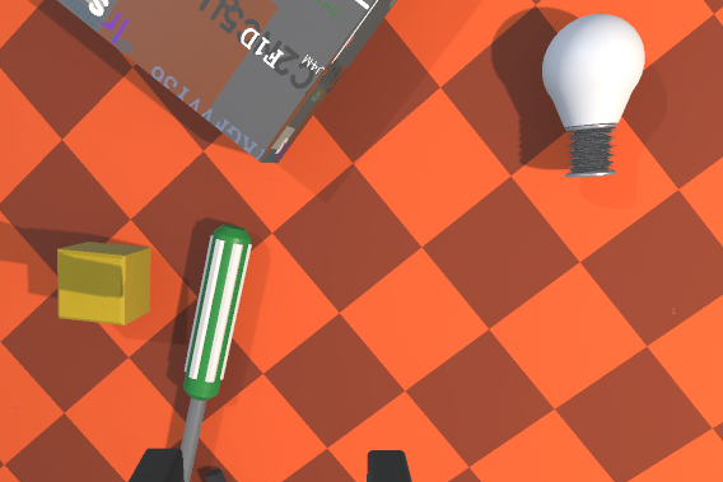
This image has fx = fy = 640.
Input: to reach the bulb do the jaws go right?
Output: Yes
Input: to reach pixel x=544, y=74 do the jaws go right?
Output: Yes
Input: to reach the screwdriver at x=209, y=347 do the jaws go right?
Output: No
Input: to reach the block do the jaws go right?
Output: No
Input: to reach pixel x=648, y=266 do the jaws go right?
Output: Yes
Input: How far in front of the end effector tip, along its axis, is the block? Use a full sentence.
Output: The approach-axis offset between the TCP and the block is 116 mm.
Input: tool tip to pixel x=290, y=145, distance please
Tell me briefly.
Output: Straight-line range from the fingertips to pixel x=290, y=145: 151 mm.
